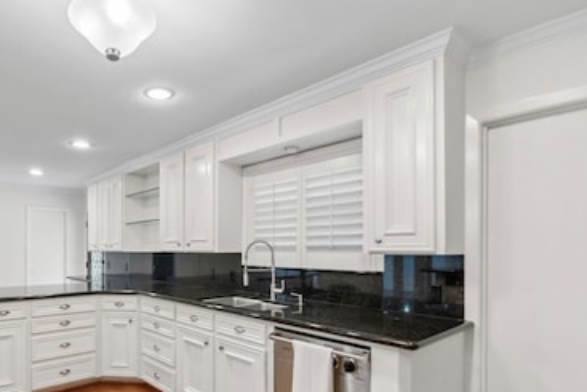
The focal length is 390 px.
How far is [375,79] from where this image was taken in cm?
248

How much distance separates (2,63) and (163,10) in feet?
3.58

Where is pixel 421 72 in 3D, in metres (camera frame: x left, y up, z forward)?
(-0.62, 0.61, 2.32)

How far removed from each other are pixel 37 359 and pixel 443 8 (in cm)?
369

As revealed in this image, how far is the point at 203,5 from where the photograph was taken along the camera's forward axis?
5.77 feet

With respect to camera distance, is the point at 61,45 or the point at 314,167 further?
the point at 314,167

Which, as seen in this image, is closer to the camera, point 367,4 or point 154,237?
point 367,4

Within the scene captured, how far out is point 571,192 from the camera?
2218 millimetres

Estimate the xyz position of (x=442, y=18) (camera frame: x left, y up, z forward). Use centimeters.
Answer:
(-64, 79, 211)

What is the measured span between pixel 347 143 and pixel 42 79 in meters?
2.07

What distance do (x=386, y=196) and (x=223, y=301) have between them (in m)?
1.48

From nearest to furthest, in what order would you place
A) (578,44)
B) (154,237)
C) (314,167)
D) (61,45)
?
(61,45) → (578,44) → (314,167) → (154,237)

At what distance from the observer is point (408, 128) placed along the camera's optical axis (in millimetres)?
2322

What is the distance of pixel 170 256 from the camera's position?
4.41 meters

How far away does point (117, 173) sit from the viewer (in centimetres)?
466

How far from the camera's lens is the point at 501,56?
2410mm

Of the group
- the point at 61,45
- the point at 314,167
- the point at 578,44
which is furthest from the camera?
the point at 314,167

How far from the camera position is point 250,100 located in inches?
114

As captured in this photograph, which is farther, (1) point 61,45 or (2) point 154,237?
(2) point 154,237

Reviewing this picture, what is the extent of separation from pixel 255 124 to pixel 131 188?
228 cm

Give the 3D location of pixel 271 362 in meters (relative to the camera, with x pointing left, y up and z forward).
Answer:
(0.15, -1.03, 2.28)

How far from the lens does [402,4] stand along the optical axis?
195 centimetres

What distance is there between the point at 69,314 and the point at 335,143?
2.73m
